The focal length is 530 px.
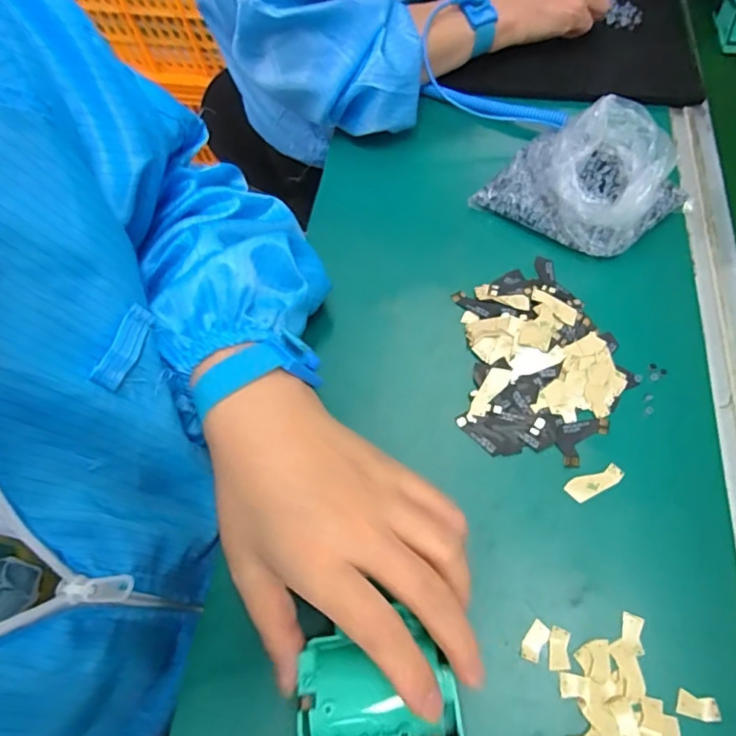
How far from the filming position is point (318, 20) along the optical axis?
15.08 inches

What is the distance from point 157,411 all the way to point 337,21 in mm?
308

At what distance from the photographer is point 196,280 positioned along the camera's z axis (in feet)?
0.961

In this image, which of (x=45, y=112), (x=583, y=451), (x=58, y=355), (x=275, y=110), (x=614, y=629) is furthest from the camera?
(x=275, y=110)

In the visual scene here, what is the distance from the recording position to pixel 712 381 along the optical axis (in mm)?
337

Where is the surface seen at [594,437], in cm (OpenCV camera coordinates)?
(14.8, 4.4, 32.9)

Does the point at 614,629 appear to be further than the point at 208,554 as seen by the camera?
No

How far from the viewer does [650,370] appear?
0.342 metres

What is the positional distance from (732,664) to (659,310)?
22.3cm

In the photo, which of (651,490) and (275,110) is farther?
(275,110)

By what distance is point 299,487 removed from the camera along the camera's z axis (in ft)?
0.828

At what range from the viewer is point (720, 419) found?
1.071 feet

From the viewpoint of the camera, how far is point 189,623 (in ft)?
1.074

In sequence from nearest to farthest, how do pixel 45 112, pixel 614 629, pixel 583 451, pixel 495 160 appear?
1. pixel 45 112
2. pixel 614 629
3. pixel 583 451
4. pixel 495 160

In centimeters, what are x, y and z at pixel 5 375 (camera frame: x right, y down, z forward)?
(-13.9, 0.2, 22.6)

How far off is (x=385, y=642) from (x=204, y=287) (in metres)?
0.195

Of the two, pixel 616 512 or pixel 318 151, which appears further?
pixel 318 151

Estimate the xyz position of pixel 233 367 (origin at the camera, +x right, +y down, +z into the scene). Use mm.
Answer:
(-67, -1, 287)

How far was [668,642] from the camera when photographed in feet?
0.916

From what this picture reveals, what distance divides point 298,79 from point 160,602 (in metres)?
0.370

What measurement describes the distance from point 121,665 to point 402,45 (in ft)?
1.459

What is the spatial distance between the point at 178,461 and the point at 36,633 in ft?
0.303

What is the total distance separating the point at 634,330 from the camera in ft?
1.170
